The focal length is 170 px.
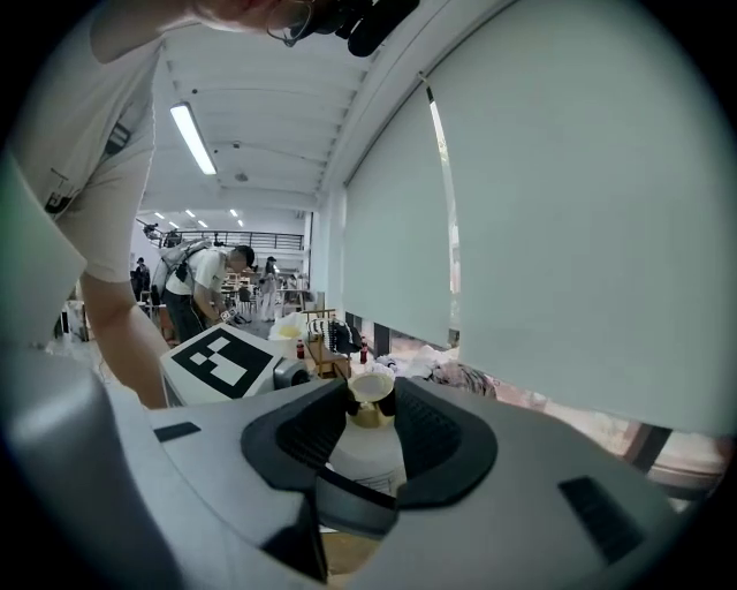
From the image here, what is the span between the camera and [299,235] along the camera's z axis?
5.61m

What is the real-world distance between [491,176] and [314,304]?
3.45 metres

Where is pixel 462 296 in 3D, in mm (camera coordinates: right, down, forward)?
(409, 12, 726)

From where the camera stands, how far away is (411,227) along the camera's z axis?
1.05m

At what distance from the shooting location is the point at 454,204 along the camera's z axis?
0.74 meters

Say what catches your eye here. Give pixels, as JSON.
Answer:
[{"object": "gold cap", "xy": [371, 386]}]

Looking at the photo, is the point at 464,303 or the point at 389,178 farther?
the point at 389,178

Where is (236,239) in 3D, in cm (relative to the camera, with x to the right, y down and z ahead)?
(-453.2, -185.9, 489.0)

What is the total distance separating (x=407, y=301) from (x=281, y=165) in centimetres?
292.5

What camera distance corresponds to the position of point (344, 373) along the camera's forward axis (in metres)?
1.63

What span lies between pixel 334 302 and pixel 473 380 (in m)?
2.20

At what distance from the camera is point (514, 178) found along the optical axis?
1.527 feet

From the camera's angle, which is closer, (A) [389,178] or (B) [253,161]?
(A) [389,178]

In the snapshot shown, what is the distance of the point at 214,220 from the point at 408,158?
6.69 meters

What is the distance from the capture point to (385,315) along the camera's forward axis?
137.1 centimetres

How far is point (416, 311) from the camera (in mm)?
1021

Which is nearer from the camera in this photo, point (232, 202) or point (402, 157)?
point (402, 157)

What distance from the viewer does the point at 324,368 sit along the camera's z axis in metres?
2.00
